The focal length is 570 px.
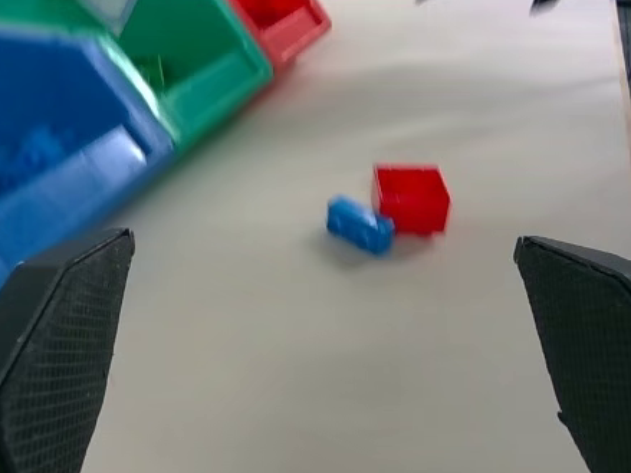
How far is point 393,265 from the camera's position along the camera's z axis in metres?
0.243

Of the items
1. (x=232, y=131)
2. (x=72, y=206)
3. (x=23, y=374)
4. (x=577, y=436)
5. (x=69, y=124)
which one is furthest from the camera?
(x=232, y=131)

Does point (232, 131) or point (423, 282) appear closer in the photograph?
point (423, 282)

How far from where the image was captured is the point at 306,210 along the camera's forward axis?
10.86 inches

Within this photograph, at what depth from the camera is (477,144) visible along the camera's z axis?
338mm

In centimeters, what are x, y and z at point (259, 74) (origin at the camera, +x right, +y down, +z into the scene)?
(-3.5, -10.0, 34.2)

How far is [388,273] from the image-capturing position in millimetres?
238

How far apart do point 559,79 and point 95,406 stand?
43.3cm

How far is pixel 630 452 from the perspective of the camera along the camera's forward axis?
7.3cm

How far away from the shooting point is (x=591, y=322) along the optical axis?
0.081m

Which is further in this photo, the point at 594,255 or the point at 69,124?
the point at 69,124

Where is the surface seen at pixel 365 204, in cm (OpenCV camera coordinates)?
(2.5, -1.6, 28.2)

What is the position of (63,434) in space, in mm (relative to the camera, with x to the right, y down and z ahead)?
(-31, 25, 69)

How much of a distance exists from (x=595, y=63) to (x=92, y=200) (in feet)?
1.368

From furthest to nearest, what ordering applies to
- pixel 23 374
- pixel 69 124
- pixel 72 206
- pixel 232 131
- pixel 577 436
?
pixel 232 131
pixel 69 124
pixel 72 206
pixel 577 436
pixel 23 374

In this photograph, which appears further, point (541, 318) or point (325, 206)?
point (325, 206)

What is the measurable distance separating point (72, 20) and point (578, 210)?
34.6 centimetres

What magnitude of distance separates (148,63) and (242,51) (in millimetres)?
79

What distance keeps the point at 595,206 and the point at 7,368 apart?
28.7cm

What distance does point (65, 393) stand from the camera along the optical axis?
6.9 centimetres

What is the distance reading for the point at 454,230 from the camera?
265mm

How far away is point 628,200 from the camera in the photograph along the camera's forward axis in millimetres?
293

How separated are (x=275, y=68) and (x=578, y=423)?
1.039 feet
